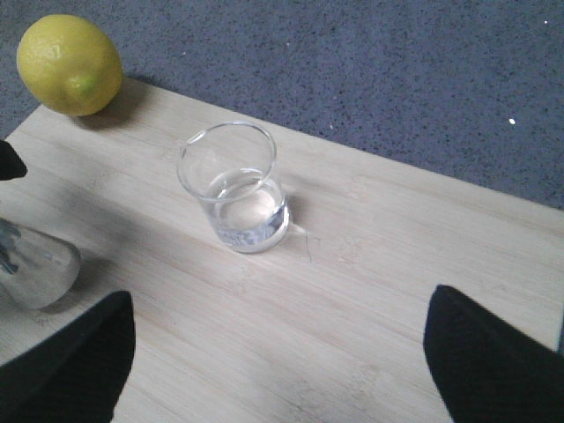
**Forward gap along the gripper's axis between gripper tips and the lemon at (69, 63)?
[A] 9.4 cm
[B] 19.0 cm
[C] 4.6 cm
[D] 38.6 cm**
B

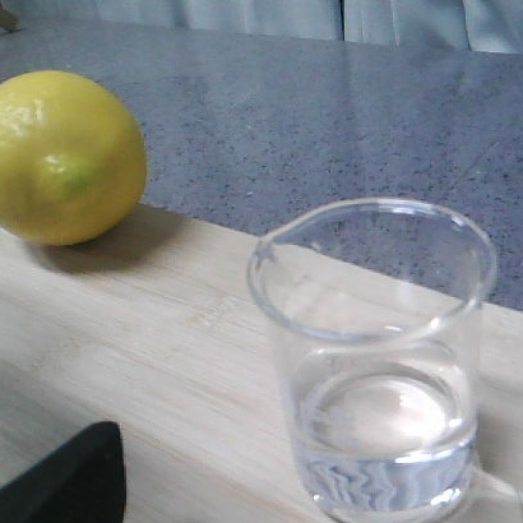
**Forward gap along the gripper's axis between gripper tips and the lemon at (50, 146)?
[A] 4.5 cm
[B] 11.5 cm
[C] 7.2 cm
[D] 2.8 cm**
B

